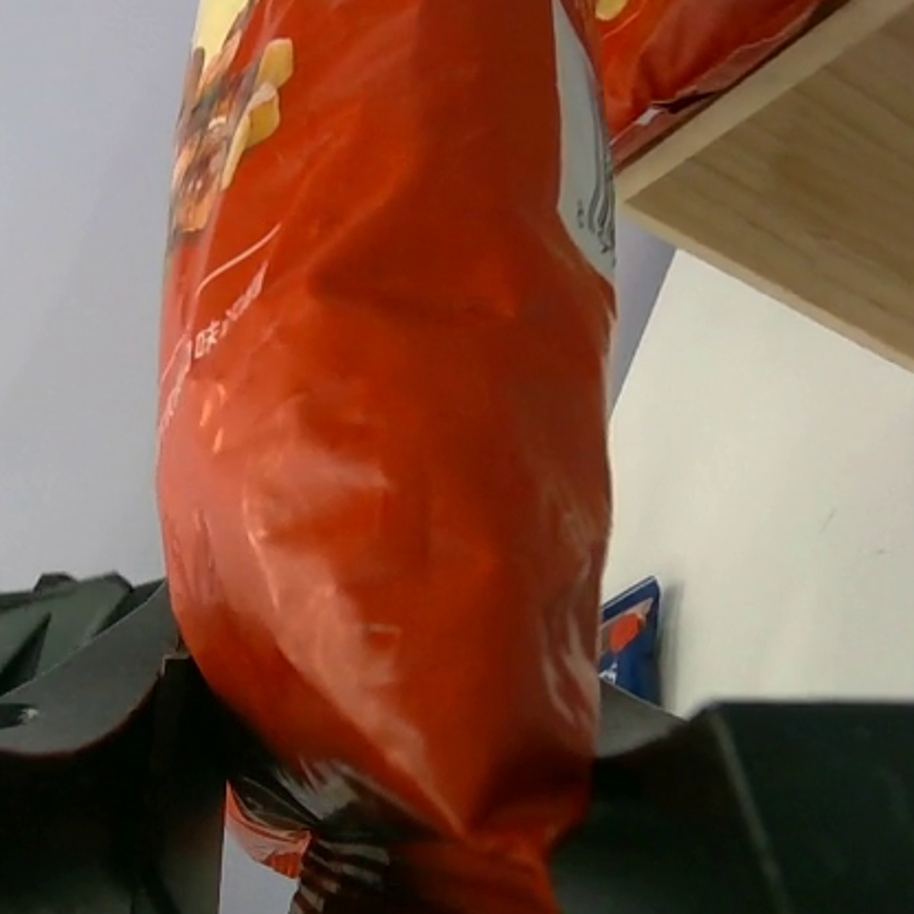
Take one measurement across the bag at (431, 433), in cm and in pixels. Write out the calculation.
True size ≈ 4.9 cm
Edge pixels: (159, 430), (602, 435)
Size in the image = √((602 − 159)² + (435 − 430)²) = 443 px
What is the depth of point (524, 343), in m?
0.079
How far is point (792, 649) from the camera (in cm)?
47.1
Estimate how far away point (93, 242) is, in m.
0.798
